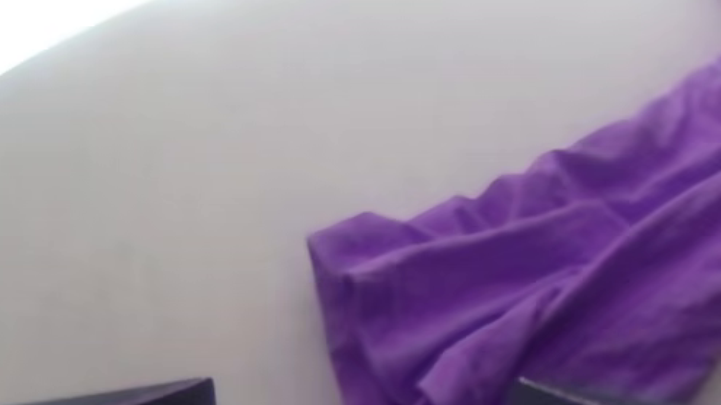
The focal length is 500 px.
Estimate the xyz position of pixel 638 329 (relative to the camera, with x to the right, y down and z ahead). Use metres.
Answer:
(0.146, 0.063, 0.227)

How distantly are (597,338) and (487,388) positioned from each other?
71 mm

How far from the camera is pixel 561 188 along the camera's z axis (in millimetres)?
281

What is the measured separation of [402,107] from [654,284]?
0.188m

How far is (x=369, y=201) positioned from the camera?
0.288 m

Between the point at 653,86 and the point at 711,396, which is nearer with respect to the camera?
the point at 711,396

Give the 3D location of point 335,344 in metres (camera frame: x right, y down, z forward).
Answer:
(-0.012, 0.068, 0.233)

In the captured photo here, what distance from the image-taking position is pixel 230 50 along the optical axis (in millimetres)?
330

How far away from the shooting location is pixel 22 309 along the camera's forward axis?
0.232 metres

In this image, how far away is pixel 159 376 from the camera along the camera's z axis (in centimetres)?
22.8

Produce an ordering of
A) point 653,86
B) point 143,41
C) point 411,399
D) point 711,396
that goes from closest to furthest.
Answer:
1. point 411,399
2. point 711,396
3. point 143,41
4. point 653,86

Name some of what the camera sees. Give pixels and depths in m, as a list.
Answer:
- t-shirt [599, 271]: 0.241 m

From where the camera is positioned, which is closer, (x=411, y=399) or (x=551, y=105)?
(x=411, y=399)

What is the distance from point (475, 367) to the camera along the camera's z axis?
0.203m

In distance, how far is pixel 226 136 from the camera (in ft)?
0.974

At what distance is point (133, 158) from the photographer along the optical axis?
28.3 centimetres

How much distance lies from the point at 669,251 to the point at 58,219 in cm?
35.8

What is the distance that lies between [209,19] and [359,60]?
116mm
